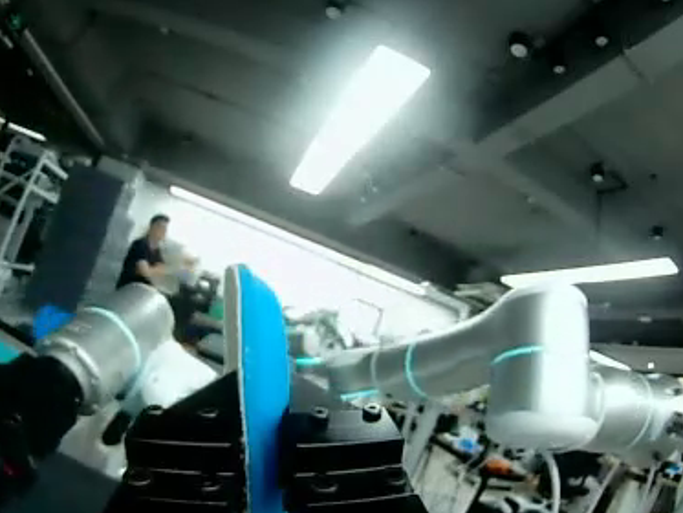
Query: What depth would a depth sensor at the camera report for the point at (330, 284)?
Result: About 16.0 ft.
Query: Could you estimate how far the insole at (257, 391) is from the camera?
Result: About 0.3 ft.
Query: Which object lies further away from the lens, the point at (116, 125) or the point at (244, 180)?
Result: The point at (244, 180).
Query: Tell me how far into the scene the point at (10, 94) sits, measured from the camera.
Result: About 9.0 ft.
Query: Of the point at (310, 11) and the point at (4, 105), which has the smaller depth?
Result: The point at (310, 11).
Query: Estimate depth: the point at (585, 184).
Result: About 9.0 ft.
